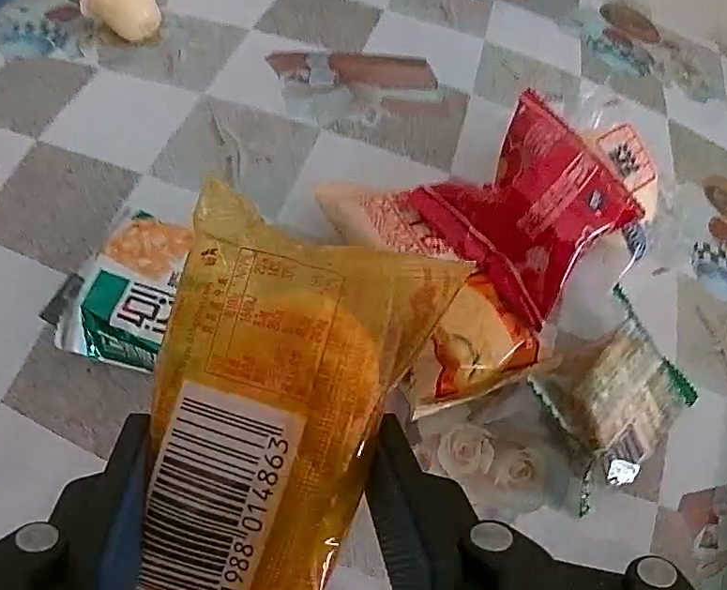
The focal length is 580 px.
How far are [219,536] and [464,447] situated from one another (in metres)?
0.136

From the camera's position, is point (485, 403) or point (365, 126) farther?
point (365, 126)

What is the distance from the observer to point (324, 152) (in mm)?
271

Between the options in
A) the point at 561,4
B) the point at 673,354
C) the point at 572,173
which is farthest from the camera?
the point at 561,4

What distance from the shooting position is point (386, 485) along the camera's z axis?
0.322 ft

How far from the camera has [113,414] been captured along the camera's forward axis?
19.6cm

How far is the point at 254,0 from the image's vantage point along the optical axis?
0.327m

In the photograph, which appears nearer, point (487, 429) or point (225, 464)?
point (225, 464)

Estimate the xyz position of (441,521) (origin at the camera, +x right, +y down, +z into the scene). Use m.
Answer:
(0.013, 0.035, 0.084)

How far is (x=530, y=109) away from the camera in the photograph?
0.234 meters

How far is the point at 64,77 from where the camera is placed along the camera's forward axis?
275 mm

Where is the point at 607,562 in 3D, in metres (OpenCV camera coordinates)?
(0.101, 0.104, 0.198)

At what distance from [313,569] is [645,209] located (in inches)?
8.52

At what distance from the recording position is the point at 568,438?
221 millimetres

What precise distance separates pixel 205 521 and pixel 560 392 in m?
0.144

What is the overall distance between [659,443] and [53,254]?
279 millimetres

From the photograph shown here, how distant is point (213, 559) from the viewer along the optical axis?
0.303 feet

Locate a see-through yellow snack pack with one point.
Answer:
[260, 435]
